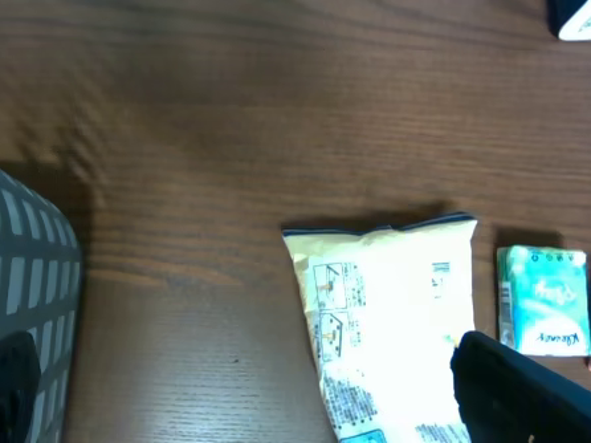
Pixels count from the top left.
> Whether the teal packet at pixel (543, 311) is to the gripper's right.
Yep
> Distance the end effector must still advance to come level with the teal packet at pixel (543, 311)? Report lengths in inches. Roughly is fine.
6 inches
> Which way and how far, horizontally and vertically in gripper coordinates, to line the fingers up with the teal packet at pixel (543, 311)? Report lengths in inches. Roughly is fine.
Right by 8 inches and down by 5 inches
